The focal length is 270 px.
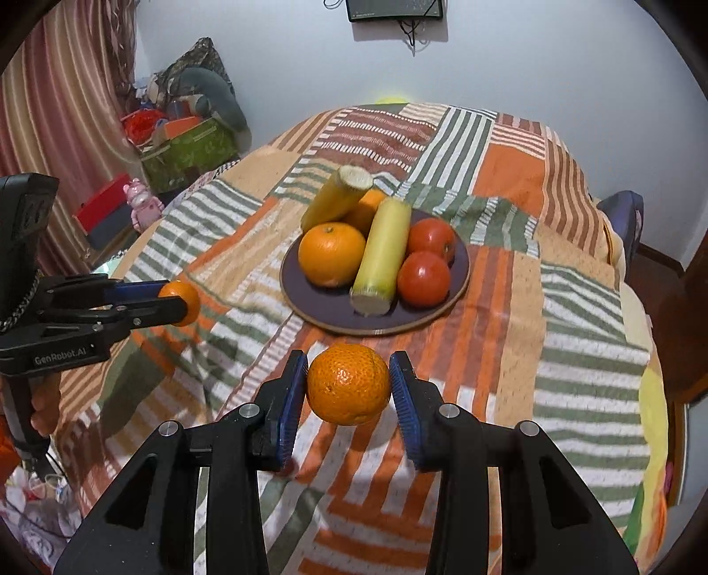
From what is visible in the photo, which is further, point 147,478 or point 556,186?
point 556,186

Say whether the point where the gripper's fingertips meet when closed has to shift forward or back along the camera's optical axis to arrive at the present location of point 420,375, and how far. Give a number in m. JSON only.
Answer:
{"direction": "forward", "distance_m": 0.062}

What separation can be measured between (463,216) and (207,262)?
13.50 inches

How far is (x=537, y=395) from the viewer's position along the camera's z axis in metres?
0.164

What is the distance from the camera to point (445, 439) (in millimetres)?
67

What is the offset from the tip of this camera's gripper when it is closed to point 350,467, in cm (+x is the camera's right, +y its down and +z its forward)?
(0.2, 7.5, 2.0)

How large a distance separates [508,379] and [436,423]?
14.7 centimetres

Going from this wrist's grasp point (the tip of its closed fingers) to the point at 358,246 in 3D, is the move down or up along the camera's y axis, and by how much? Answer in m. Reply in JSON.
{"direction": "up", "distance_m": 0.079}

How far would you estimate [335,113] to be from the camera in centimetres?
48.0

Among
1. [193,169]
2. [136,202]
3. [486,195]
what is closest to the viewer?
[486,195]

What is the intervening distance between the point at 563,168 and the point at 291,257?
0.525 metres

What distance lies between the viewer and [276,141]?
0.469 meters

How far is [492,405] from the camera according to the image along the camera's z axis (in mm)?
166

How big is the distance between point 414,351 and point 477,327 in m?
0.058

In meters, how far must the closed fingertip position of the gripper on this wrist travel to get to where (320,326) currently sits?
0.100

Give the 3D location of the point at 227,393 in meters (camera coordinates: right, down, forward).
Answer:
(-0.095, 0.081, 0.196)

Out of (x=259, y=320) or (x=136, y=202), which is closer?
(x=259, y=320)

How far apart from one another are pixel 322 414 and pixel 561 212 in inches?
16.62

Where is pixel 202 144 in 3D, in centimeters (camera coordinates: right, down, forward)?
(-78.7, -81.3, 118.7)

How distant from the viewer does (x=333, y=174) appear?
0.229 meters

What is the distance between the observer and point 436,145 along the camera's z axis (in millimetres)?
424

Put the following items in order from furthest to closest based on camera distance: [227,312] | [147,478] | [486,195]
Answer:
[486,195], [227,312], [147,478]

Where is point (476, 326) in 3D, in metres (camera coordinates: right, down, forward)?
(0.108, 0.027, 0.208)

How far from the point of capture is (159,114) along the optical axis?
1.047 meters

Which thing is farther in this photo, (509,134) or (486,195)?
(509,134)

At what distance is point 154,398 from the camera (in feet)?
0.624

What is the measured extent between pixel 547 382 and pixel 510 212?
9.85 inches
